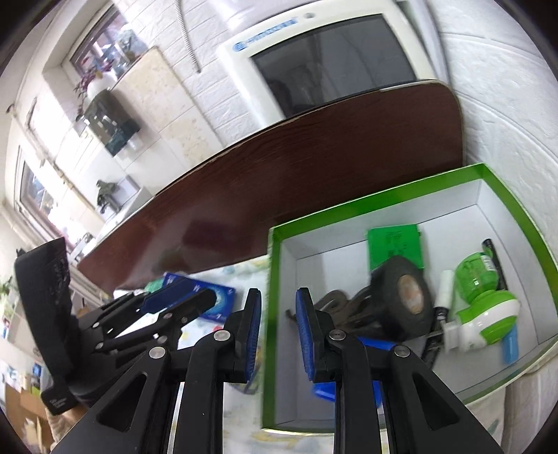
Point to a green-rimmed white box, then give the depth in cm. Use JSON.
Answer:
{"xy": [383, 200], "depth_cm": 20.2}

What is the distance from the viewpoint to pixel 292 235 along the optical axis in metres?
0.245

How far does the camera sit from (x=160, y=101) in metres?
0.541

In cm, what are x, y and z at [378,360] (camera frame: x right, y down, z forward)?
(3.5, 4.2, 6.1)

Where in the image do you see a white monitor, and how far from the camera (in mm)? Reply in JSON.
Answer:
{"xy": [331, 59], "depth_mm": 151}

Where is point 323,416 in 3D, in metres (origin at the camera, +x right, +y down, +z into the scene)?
(0.042, 0.166, 0.147)

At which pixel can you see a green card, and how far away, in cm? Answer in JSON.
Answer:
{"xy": [394, 244], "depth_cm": 20.2}

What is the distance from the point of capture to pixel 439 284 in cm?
16.4

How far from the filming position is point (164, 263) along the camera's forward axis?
324mm

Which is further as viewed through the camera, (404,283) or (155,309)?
(155,309)

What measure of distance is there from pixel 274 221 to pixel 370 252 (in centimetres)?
11.1

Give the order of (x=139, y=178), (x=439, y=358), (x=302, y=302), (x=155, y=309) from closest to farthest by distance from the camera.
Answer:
1. (x=302, y=302)
2. (x=439, y=358)
3. (x=155, y=309)
4. (x=139, y=178)

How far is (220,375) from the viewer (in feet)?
0.200

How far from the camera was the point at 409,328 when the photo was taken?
12.9 cm

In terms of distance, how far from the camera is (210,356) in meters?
0.062

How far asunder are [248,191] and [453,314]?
23.6 cm

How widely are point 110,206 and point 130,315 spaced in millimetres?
930

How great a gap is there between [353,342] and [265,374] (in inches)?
4.09

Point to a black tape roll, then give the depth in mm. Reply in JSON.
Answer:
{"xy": [400, 297], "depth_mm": 143}

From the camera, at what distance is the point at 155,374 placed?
0.049 metres

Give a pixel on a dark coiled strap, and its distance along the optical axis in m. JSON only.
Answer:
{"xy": [334, 304], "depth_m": 0.186}

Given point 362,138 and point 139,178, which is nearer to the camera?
point 362,138
